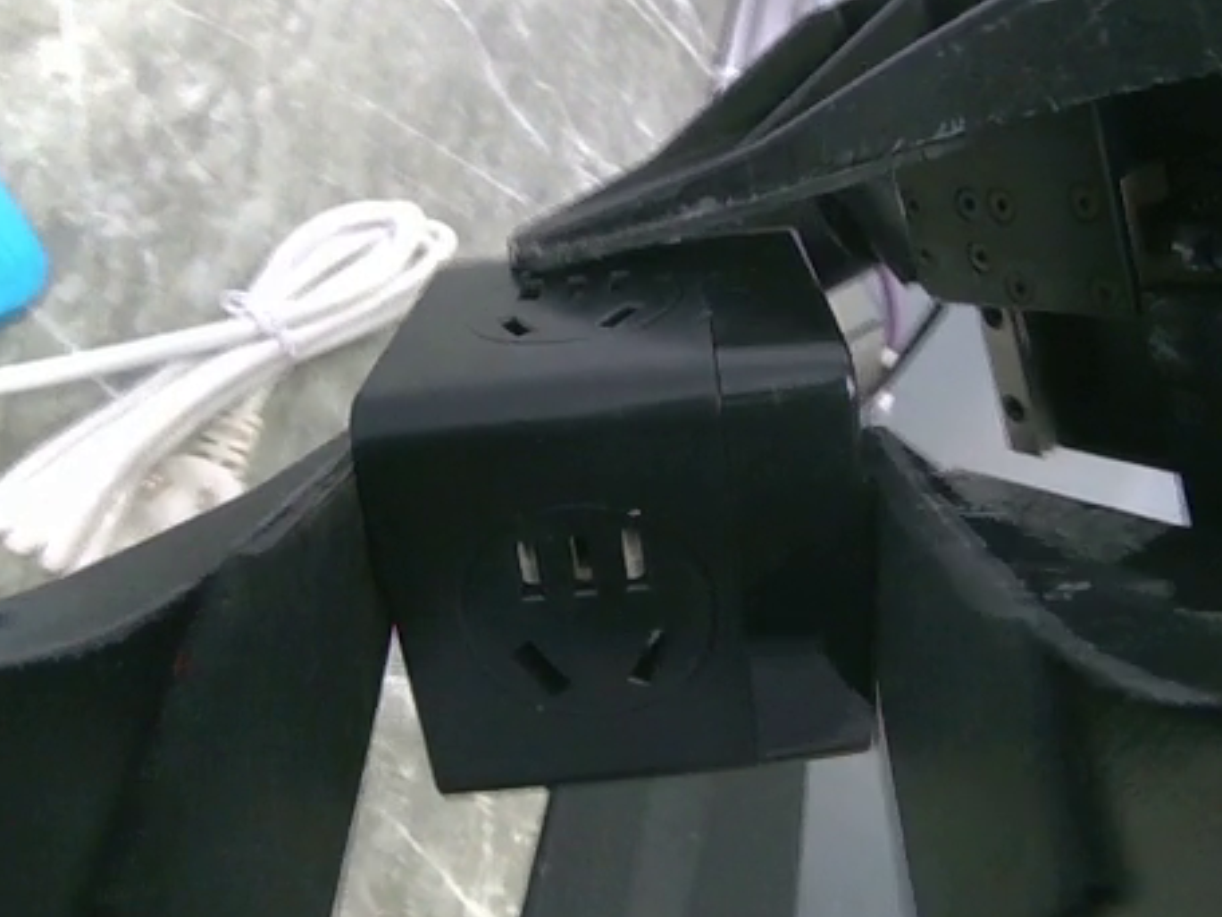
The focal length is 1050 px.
grip width for the black cube socket @ column 617, row 497 (cm)	6
